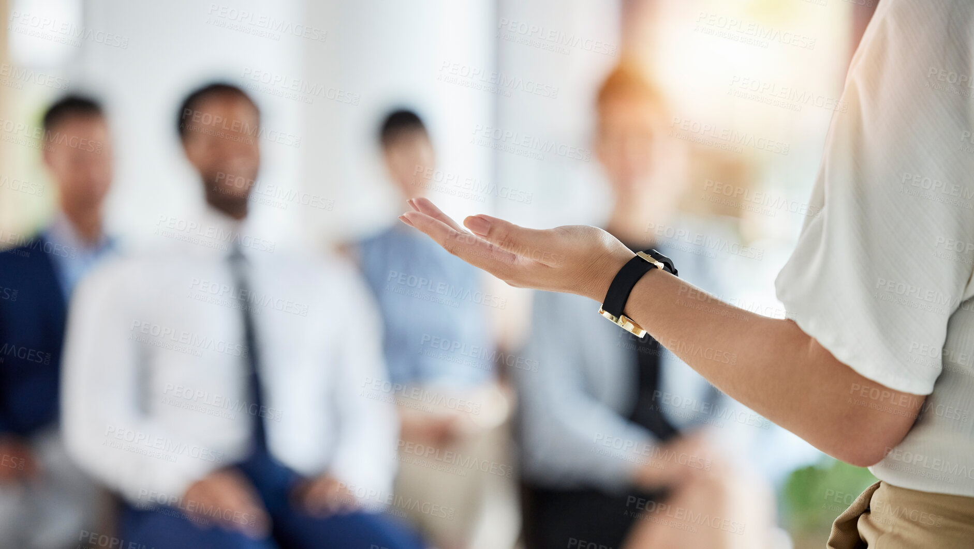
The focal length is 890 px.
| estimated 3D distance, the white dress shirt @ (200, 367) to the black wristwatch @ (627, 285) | 1.02 metres. |
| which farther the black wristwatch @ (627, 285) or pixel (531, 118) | Pixel (531, 118). |
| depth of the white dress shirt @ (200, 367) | 1.47 metres. |
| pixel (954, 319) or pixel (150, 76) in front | Pixel (954, 319). |
